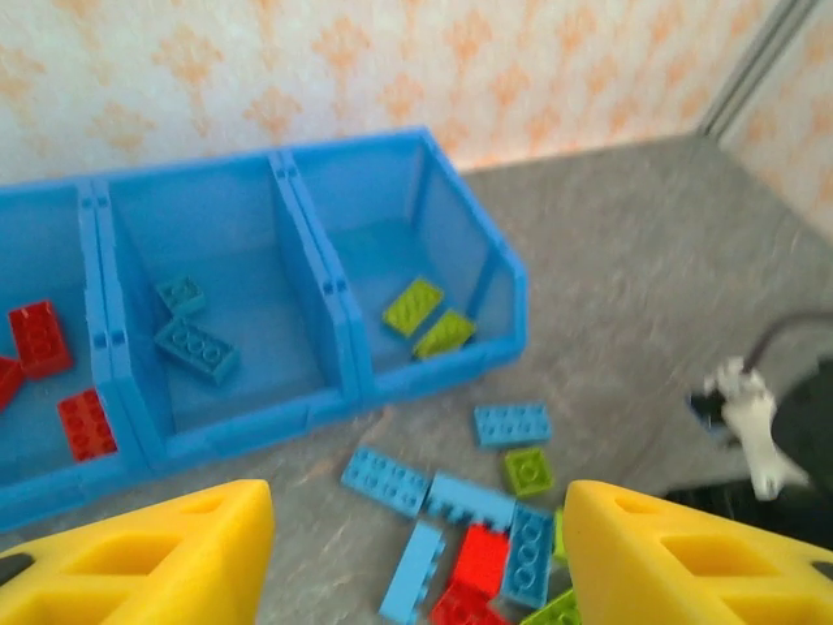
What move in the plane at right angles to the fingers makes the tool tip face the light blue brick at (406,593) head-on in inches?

left by 0.2; down by 9.5

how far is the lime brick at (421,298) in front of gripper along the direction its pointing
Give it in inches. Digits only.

15.5

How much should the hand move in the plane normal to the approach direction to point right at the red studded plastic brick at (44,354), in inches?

left by 11.8; down by 5.3

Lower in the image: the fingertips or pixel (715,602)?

pixel (715,602)

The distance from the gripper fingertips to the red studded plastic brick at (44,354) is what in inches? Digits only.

16.9

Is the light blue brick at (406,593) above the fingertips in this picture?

no

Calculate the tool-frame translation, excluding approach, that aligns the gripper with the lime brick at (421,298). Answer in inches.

right by 0.1; down by 5.4

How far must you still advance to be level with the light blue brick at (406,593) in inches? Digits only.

6.1

